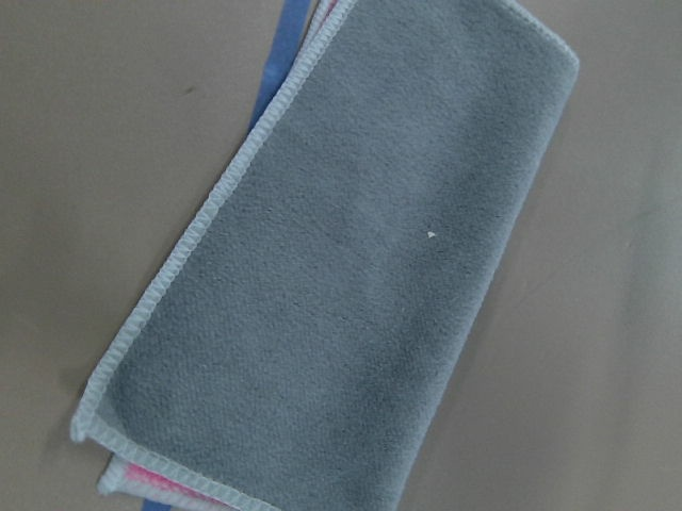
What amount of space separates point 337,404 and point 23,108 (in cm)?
15.3

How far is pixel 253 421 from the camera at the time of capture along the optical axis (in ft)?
0.607

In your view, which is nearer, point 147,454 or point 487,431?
point 147,454

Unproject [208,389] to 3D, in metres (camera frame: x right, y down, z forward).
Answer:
(-0.048, 0.047, 0.178)

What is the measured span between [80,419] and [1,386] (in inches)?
1.07

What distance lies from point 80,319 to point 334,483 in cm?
11.5

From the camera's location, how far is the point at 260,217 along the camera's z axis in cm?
18.5

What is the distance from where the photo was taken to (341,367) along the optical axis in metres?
0.200

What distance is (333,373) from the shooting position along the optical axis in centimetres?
19.8

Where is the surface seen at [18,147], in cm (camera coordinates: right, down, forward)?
(-10.4, -3.6, 15.9)

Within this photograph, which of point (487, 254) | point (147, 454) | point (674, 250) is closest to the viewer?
point (147, 454)

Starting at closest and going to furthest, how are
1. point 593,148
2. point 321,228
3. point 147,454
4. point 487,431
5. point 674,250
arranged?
point 147,454 → point 321,228 → point 487,431 → point 593,148 → point 674,250

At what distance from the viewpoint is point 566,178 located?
10.31 inches

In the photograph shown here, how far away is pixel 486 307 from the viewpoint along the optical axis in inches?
9.56

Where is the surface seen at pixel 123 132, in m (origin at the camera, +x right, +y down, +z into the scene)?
(-0.075, -0.043, 0.171)

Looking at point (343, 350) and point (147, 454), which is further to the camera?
point (343, 350)

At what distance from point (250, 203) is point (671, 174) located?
0.264m

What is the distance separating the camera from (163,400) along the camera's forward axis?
17.3cm

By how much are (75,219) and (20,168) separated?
2.2 cm

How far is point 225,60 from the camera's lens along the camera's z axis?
0.183 m

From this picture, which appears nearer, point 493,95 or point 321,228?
point 321,228

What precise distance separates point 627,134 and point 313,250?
0.205m

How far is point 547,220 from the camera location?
10.13 inches
